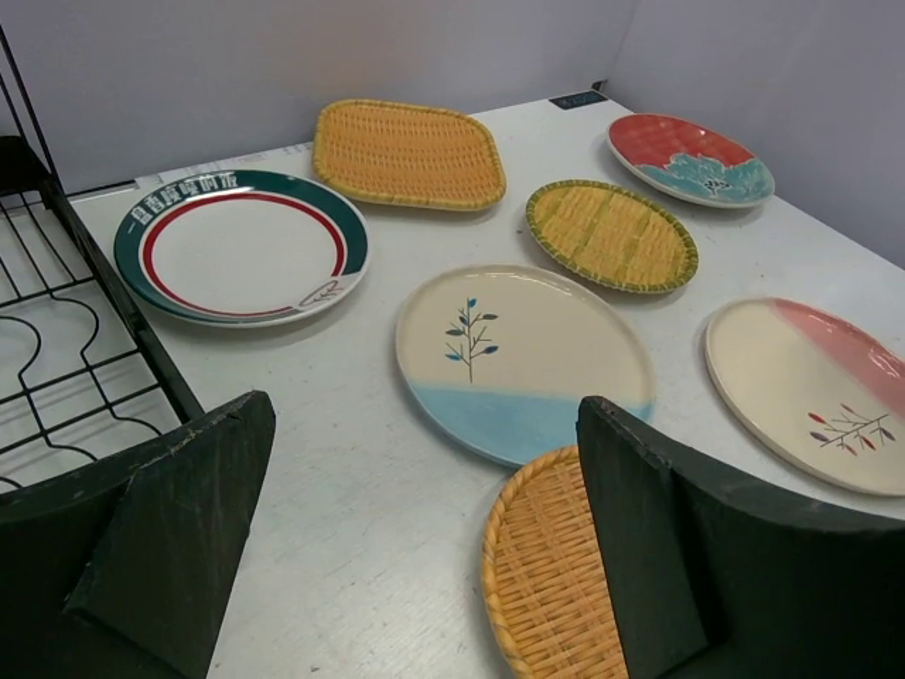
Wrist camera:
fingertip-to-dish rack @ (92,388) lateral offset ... 22.1cm left.
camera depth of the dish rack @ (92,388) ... 35.5cm.
